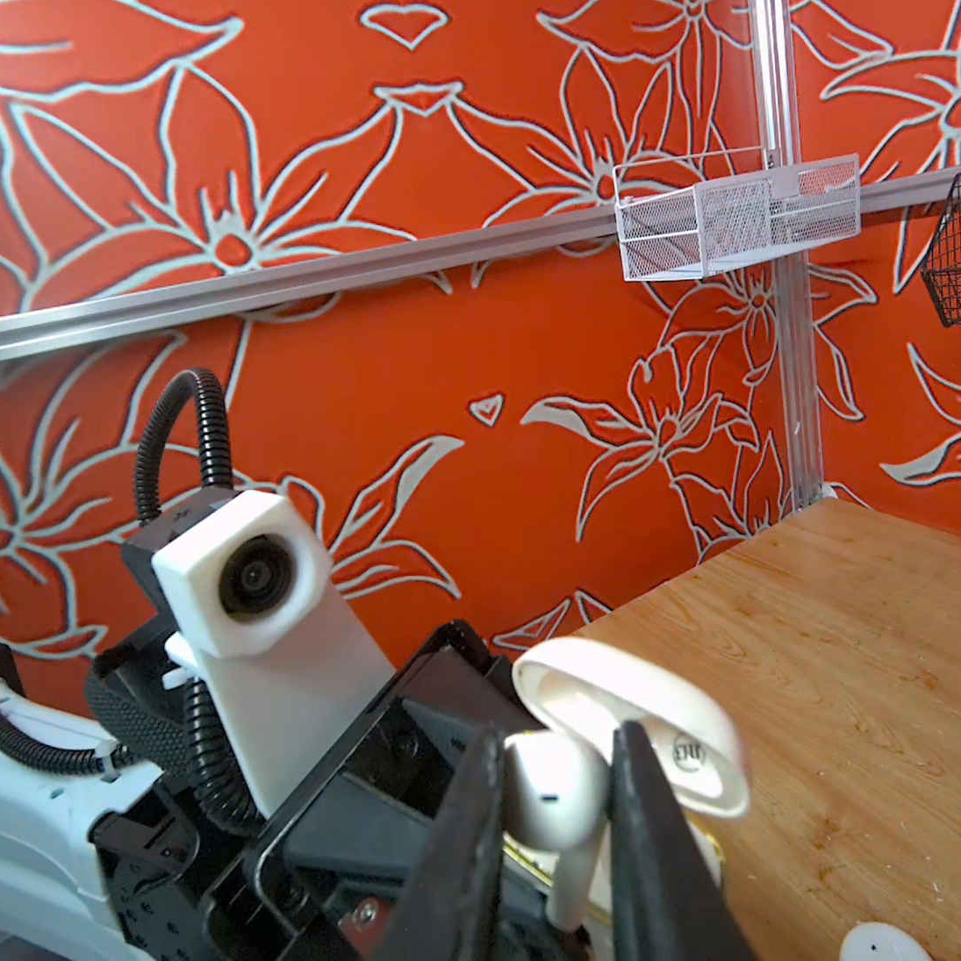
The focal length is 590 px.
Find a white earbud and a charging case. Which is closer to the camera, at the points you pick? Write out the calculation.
White earbud: at (558, 772), depth ≈ 8.2 cm
Charging case: at (588, 684), depth ≈ 12.3 cm
Compare the depths: 8.2 < 12.3
Closer to the camera: white earbud
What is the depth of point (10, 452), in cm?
47.3
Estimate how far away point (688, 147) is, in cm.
75.6
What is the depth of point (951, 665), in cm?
53.1
